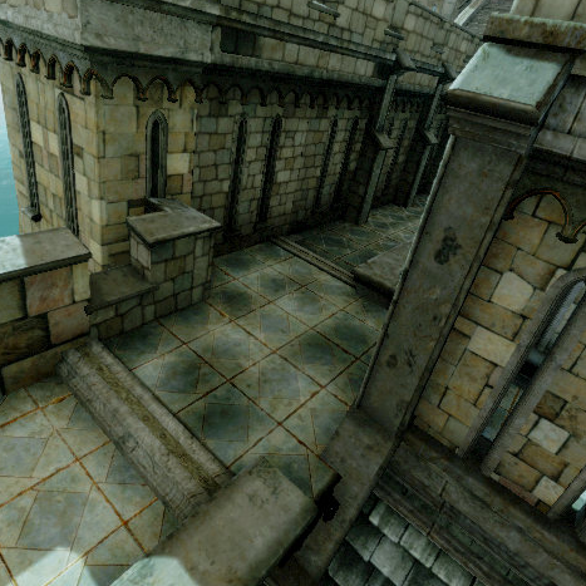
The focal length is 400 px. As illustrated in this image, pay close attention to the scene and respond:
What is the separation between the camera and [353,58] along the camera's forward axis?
8816 millimetres

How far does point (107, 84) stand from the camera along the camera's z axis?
536 centimetres

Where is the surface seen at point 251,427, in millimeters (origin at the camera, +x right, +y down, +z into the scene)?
(-527, 1697, 5297)

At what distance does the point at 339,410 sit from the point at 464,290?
281 centimetres

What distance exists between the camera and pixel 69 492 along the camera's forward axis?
4492 millimetres

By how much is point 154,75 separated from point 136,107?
0.54 meters

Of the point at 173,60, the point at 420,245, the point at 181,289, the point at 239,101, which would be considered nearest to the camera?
the point at 420,245

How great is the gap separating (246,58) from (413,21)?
6.00 m

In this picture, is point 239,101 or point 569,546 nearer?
point 569,546

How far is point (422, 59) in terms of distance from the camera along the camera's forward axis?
1124 cm

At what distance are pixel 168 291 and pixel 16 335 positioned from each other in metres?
2.14

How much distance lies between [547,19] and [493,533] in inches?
199

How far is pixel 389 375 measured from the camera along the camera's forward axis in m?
4.64

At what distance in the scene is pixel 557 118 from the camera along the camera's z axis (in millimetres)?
2886

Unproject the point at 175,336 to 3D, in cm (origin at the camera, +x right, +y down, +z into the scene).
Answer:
(-186, 67, 645)

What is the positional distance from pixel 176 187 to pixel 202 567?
225 inches

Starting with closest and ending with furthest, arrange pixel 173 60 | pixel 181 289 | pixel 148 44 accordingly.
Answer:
pixel 148 44 → pixel 173 60 → pixel 181 289

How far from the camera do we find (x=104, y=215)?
6.41 metres

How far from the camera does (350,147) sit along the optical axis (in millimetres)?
10977

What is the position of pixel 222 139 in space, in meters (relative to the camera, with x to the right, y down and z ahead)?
(-1.33, -2.92, 7.42)

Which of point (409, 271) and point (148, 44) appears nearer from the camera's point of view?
point (409, 271)

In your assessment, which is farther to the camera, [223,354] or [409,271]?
[223,354]

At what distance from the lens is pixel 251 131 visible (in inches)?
309
